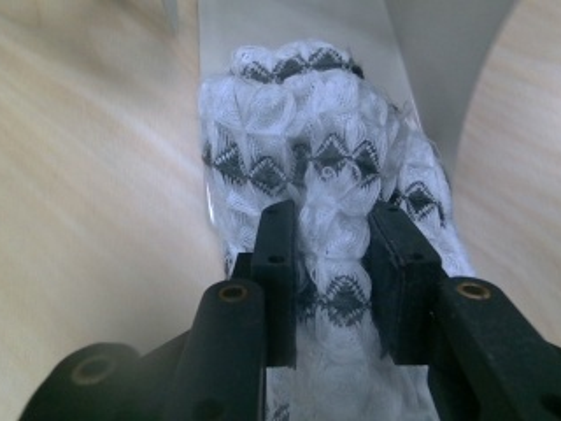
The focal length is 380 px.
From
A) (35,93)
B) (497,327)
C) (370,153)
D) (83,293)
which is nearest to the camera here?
(497,327)

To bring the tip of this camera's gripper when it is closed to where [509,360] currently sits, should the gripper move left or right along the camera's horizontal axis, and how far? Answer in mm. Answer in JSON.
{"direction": "right", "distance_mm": 19}

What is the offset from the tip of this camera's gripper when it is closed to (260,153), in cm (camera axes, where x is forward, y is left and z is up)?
(-0.6, 1.9, 2.2)

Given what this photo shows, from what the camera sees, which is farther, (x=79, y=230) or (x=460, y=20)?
(x=460, y=20)

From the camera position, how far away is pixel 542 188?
5.33 inches

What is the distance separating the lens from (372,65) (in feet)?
0.52

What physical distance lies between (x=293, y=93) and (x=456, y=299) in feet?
0.23

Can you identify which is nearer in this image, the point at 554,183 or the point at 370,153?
the point at 370,153

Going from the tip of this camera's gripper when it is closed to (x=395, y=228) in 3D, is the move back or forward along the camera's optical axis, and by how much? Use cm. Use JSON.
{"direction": "back", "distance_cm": 2.6}

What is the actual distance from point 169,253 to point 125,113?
62mm

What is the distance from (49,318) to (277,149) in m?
0.09

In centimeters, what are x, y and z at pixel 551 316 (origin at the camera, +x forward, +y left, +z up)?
(11.8, -8.7, -3.4)

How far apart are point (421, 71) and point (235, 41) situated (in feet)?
0.26

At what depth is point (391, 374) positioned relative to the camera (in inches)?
3.40

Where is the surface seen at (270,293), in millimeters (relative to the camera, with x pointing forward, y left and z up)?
(75, 2, -16)

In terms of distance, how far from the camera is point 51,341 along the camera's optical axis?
0.12 m

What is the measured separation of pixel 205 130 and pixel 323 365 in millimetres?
76

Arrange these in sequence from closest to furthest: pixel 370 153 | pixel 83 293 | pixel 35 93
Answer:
pixel 370 153
pixel 83 293
pixel 35 93

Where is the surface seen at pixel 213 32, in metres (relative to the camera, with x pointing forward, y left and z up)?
(0.167, 0.029, 0.078)

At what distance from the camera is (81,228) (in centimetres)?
13.5

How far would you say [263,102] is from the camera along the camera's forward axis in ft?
0.35

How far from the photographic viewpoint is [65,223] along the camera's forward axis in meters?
0.14

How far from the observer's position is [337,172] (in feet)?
0.32

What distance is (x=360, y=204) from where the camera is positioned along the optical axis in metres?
0.10

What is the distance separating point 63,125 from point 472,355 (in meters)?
0.16

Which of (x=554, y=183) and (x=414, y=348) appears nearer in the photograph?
(x=414, y=348)

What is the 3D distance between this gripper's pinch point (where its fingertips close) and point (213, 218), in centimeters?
4.2
